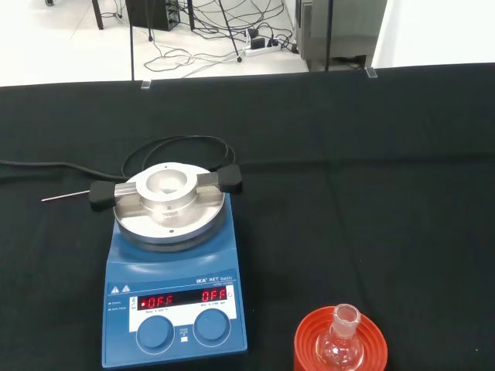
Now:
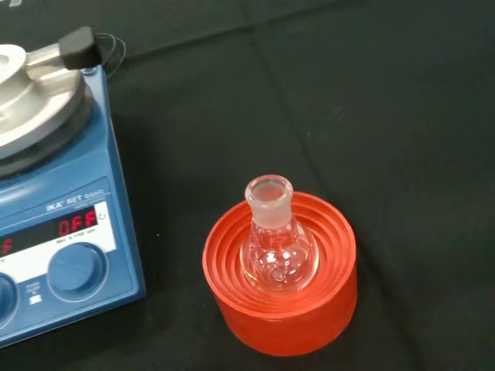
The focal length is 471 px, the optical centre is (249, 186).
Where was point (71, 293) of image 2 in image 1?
[207, 340]
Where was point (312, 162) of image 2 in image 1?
[360, 284]
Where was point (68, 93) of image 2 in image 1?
[217, 207]
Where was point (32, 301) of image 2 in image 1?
[182, 340]
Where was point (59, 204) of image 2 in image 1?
[204, 280]
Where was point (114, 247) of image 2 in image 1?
[235, 317]
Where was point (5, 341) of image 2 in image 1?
[164, 361]
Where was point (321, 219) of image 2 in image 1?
[368, 332]
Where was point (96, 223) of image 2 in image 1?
[225, 298]
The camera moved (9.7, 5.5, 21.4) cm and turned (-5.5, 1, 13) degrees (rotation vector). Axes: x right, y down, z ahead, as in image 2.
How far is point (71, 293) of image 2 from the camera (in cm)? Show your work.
In image 1: (207, 340)
Lens distortion: small
Corrected for the turn = (207, 340) rotated by (5.5, -1, -13) degrees = (230, 298)
Shift in x = 230 - 71 = 159 px
Pixels from centre = 230 - 249 = -19 px
Depth = (focal length * move right - pixels from centre * move ahead) / shift = (471 * 9.7 - (-19) * 21.4) / 159 = (4568.7 - (-406.6)) / 159 = 4975.3 / 159 = 31.3 cm
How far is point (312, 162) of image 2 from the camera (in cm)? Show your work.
In image 1: (360, 284)
Lens distortion: small
Corrected for the turn = (360, 284) rotated by (5.5, -1, -13) degrees = (364, 212)
Shift in x = 364 - 312 = 52 px
Pixels from centre = 364 - 249 = 115 px
Depth = (focal length * move right - pixels from centre * move ahead) / shift = (471 * 9.7 - 115 * 21.4) / 52 = (4568.7 - 2461) / 52 = 2107.7 / 52 = 40.5 cm
